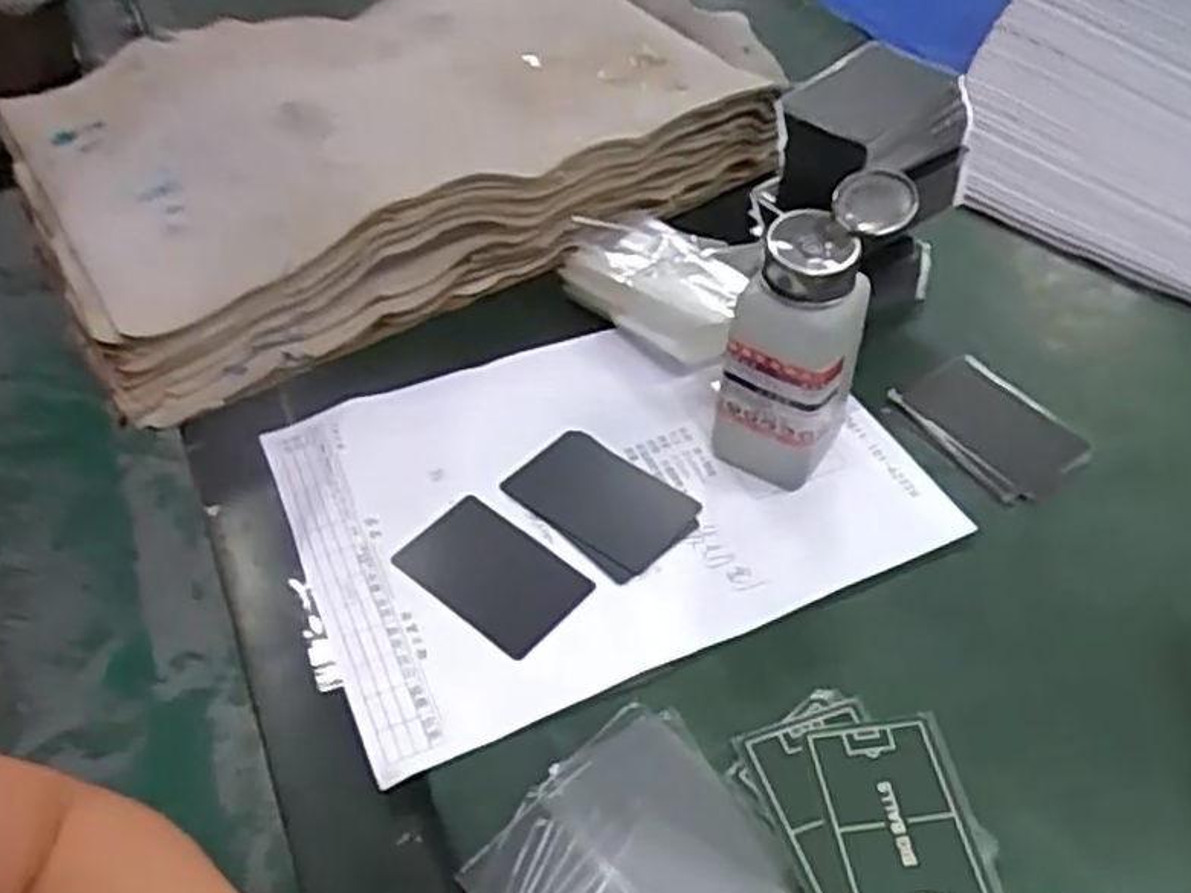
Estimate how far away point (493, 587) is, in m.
0.464
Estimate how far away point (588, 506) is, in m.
0.489
